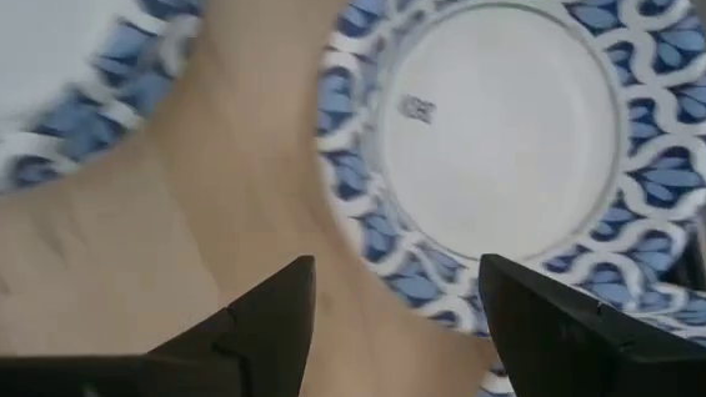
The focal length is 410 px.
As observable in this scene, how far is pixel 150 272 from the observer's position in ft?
0.608

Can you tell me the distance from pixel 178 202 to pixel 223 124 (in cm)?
4.1

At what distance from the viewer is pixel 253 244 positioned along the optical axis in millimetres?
193

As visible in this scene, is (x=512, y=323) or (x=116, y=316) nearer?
(x=512, y=323)

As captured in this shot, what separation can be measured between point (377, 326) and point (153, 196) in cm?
12.5

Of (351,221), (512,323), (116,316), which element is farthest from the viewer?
(116,316)

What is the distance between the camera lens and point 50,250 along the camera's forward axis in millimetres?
177

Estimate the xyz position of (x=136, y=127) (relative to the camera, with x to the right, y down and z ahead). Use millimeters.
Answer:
(-95, -31, 179)

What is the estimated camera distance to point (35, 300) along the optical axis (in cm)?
17.7

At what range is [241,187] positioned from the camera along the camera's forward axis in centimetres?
19.0

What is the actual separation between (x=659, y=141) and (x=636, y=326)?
17.1 cm

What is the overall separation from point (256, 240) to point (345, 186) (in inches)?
2.40

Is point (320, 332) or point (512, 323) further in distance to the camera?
point (320, 332)

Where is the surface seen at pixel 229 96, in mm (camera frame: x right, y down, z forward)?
(-56, -46, 185)

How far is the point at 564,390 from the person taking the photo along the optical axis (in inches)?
2.74

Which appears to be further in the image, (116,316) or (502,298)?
(116,316)

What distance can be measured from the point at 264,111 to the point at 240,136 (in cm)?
1.6

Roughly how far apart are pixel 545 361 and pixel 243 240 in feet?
0.481

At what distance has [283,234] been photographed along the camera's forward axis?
0.195 meters

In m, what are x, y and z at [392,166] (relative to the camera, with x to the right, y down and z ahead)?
(0.020, -0.016, 0.203)

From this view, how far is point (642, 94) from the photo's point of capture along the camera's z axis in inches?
7.62

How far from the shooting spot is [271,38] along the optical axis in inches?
7.35

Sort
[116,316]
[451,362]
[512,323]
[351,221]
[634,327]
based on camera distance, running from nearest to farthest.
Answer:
[634,327], [512,323], [351,221], [116,316], [451,362]
